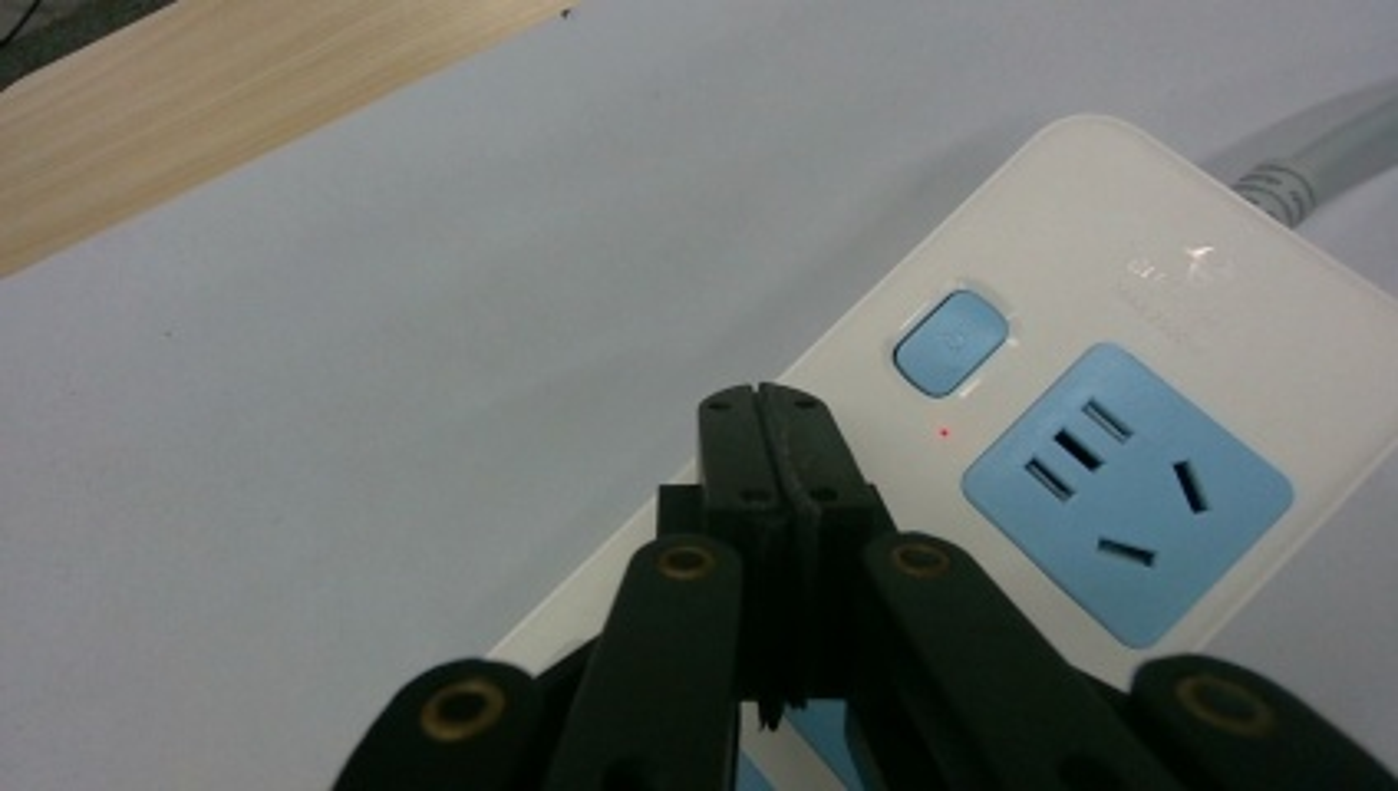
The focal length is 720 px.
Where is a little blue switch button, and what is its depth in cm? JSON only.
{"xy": [947, 344], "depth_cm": 11.5}
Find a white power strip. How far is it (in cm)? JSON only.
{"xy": [1102, 383], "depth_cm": 10.9}
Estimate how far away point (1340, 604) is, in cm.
12.2
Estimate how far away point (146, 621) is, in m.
0.157
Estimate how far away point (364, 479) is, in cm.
15.8
